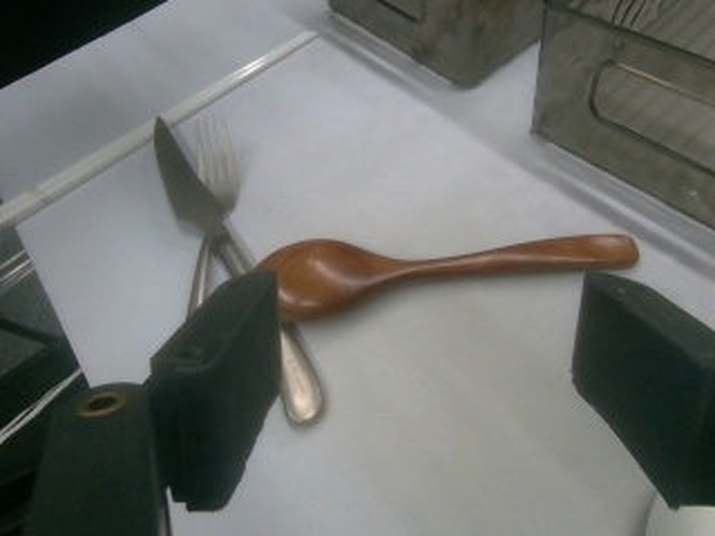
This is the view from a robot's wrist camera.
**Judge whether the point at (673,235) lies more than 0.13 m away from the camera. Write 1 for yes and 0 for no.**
1

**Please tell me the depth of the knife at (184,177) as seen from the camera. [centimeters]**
Depth: 29.4 cm.

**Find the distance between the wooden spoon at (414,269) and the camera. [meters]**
Roughly 0.223 m.

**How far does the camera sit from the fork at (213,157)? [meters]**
Depth: 0.307 m.

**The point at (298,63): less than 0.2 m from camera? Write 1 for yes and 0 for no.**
0

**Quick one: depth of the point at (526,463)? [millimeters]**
Somewhere near 182 mm.

